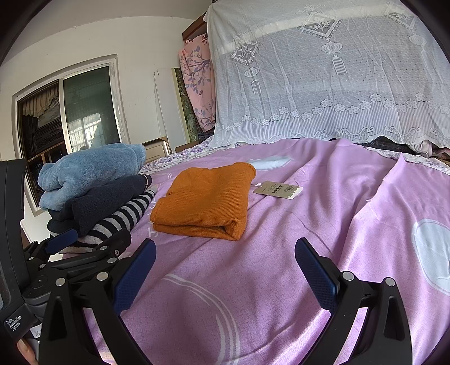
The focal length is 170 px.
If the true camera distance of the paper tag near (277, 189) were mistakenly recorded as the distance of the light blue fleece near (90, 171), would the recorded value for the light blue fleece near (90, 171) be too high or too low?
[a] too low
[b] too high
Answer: b
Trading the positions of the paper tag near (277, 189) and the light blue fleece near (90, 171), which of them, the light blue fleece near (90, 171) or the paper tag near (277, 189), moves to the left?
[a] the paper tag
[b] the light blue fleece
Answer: a
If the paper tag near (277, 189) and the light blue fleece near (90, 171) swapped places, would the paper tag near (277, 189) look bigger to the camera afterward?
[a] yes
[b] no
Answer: a
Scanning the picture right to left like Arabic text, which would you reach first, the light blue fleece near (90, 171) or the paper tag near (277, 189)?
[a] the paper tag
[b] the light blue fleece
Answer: a
